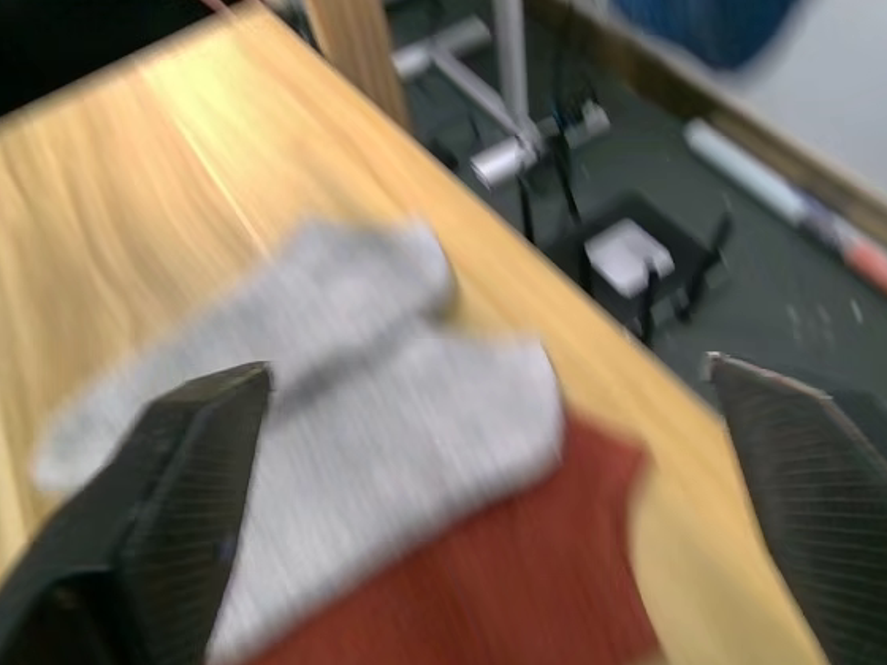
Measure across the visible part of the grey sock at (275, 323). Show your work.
True size ≈ 19.1 cm
Edges: (34, 461), (430, 235)
Size in the image = √((430 - 34)² + (461 - 235)²) = 456 px
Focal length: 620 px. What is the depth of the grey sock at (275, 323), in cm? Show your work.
Distance from the camera = focal length · true size / size in the image = 620 · 19.1 / 456 = 26.0 cm
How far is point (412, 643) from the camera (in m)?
0.190
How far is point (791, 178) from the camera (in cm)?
111.7
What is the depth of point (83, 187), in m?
0.384
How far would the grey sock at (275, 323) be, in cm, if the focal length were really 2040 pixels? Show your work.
Distance from the camera = focal length · true size / size in the image = 2040 · 19.1 / 456 = 85.4 cm
